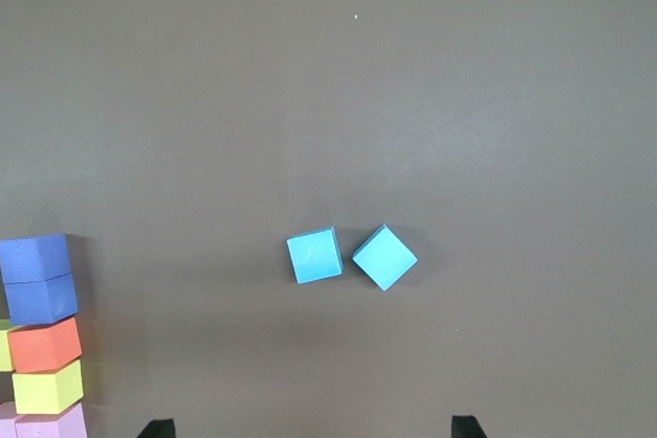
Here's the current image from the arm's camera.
Teleop here, how wide is the light blue block at 383,256 so I can set the jaws in millimeters? Use a full sentence.
Answer:
For the light blue block at 383,256, the width is 65 mm.
What's the z-distance of the carried block at 48,437 from the camera in millimeters? Use a full sentence.
Answer:
From where the picture was taken, the carried block at 48,437 is about 662 mm away.
What's the camera's distance to the light blue block at 383,256 in millimeters? Use a full sentence.
Answer:
The picture puts the light blue block at 383,256 at a depth of 608 mm.
